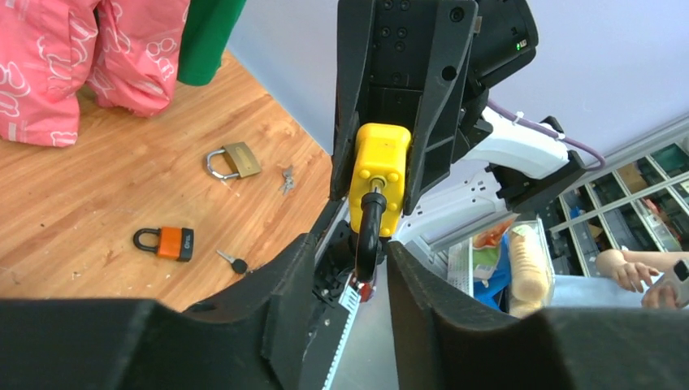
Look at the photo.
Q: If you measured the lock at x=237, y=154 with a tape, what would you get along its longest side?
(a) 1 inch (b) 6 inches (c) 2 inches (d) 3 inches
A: (d) 3 inches
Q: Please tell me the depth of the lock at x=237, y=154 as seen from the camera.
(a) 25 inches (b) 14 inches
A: (a) 25 inches
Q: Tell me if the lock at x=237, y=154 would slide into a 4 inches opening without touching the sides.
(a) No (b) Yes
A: (b) Yes
